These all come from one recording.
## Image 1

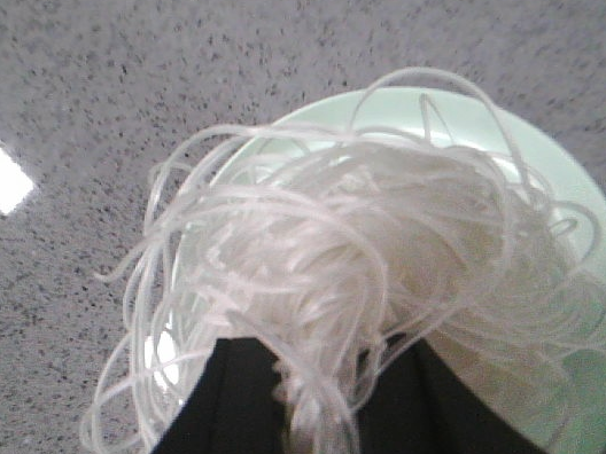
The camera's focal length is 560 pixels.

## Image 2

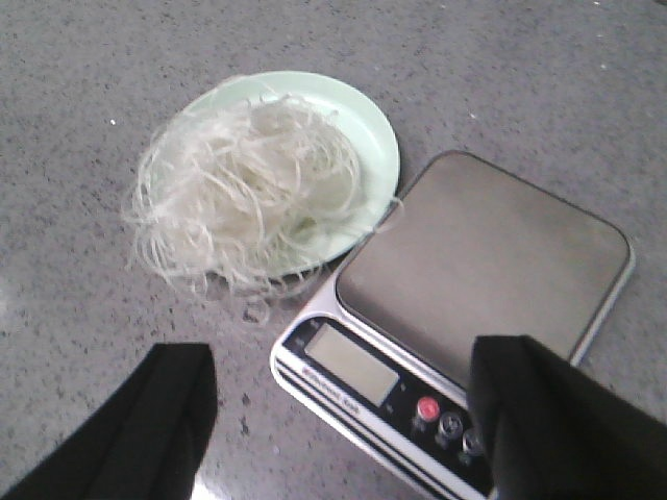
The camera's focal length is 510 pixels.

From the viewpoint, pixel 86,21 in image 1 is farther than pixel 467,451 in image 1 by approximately 22.6 cm.
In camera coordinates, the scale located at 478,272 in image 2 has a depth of 31.9 cm.
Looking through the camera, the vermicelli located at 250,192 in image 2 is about 32.2 cm away.
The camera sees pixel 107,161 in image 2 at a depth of 42.1 cm.
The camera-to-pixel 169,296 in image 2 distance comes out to 36.1 cm.
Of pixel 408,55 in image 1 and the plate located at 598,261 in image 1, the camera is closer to the plate located at 598,261 in image 1.
